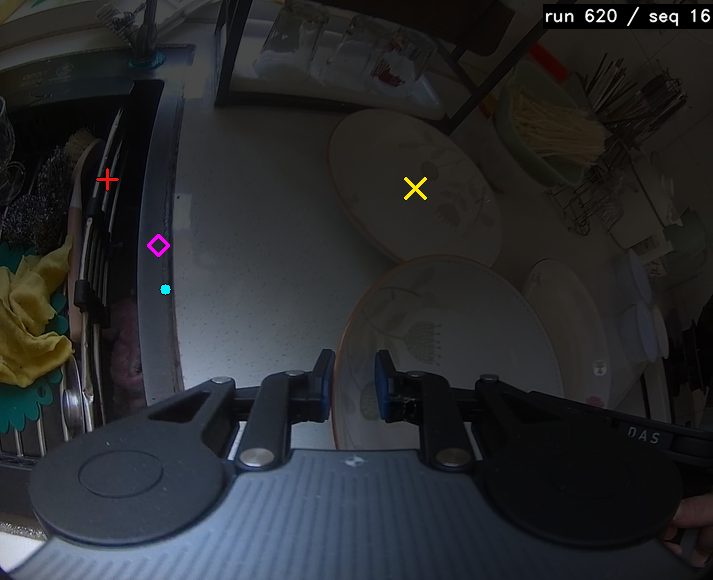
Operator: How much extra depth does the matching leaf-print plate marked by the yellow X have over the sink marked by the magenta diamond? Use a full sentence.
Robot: Compared with the sink marked by the magenta diamond, the matching leaf-print plate marked by the yellow X is farther from the lens by 12 centimeters.
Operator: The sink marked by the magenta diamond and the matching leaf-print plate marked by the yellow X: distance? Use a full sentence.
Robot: Measured in 3D, the distance from the sink marked by the magenta diamond to the matching leaf-print plate marked by the yellow X is 24 centimeters.
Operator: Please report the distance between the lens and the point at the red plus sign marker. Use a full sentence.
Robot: Measured from the camera, the point at the red plus sign marker is 21 centimeters away.
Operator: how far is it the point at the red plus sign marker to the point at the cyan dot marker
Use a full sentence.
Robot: The estimated distance from the point at the cyan dot marker to the point at the red plus sign marker is 13 centimeters.
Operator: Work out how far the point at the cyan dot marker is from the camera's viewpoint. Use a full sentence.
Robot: The distance between the lens and the point at the cyan dot marker is 19 centimeters.
